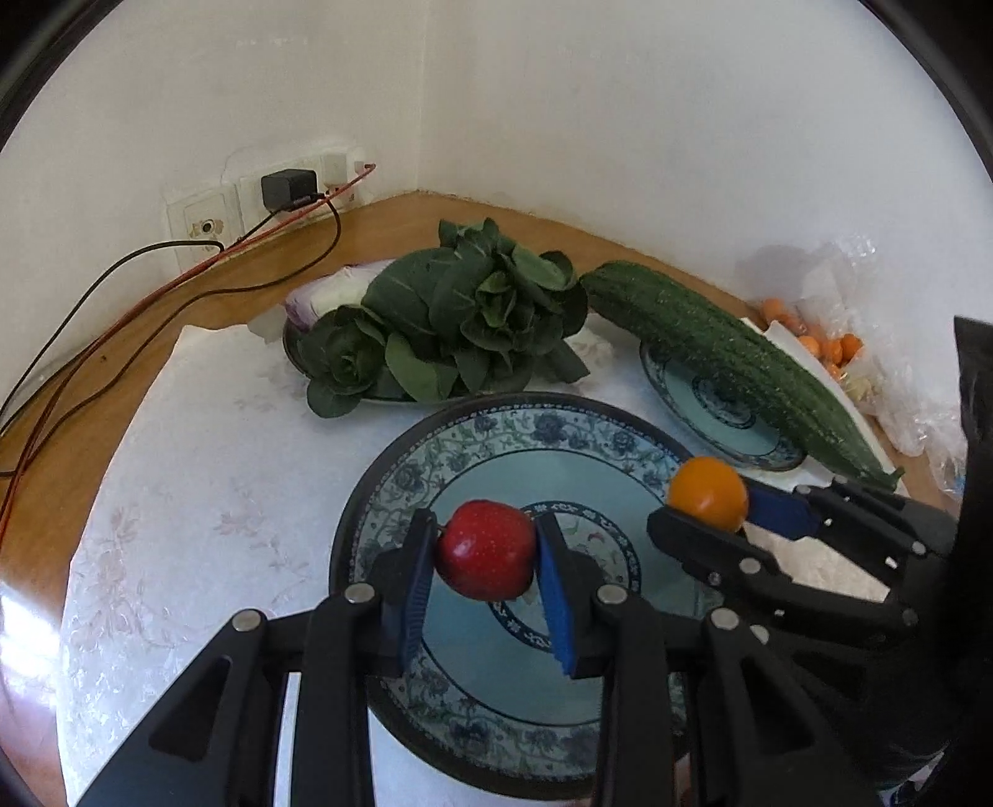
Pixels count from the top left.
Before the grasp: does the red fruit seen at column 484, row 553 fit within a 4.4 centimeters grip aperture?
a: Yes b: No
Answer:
a: Yes
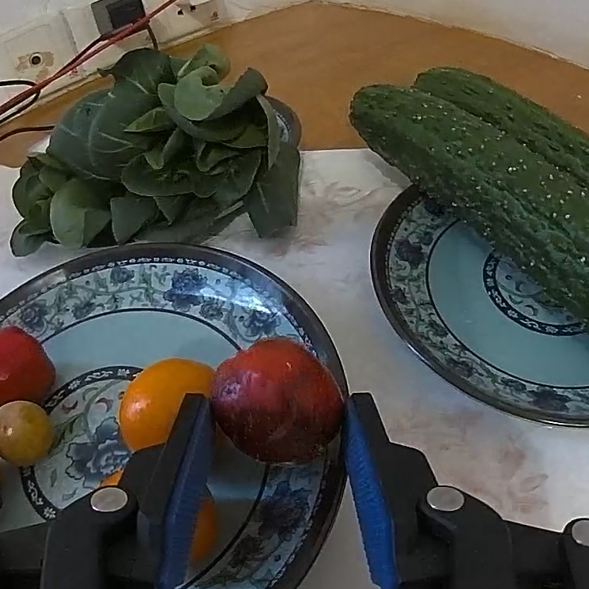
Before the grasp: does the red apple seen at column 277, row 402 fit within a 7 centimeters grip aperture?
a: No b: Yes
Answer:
b: Yes
